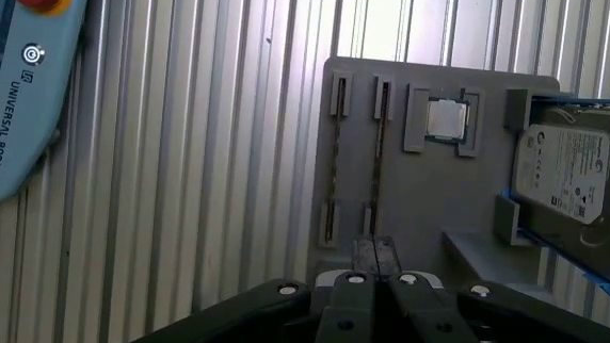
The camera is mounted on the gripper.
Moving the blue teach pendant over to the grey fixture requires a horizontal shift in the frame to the right.
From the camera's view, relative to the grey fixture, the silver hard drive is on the right.
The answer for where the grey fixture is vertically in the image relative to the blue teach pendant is down.
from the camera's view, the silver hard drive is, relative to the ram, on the right.
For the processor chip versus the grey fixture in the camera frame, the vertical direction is up.
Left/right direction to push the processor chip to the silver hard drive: right.
